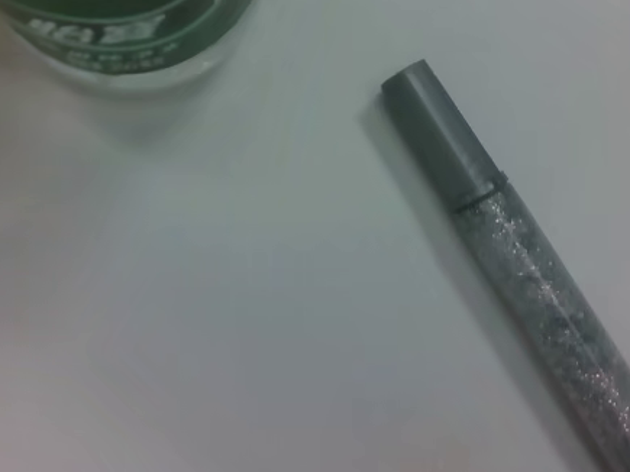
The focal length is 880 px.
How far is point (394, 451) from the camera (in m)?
0.193
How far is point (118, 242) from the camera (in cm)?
19.9
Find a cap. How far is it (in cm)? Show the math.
Location: (426, 116)
Edges: (396, 76), (481, 199)
Apparent size = √((481 − 396)² + (199 − 76)²) = 150 px
Physical size ≈ 3.2 cm
Depth = focal length × physical size ÷ apparent size = 880 × 3.2 ÷ 150 = 18.8 cm
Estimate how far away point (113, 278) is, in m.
0.198
